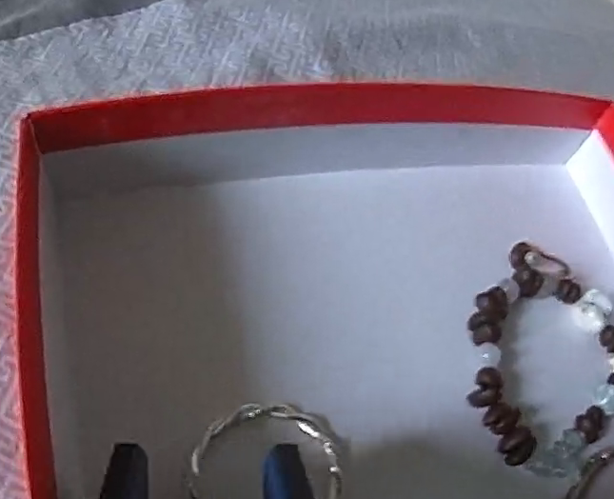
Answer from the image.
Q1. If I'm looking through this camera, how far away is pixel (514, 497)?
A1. 15.0 cm

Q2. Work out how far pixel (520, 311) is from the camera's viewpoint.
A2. 18.3 cm

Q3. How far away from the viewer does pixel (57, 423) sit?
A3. 11.5 cm

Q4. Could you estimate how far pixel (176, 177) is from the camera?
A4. 17.0 cm

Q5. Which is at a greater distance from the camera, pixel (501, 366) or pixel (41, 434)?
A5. pixel (501, 366)

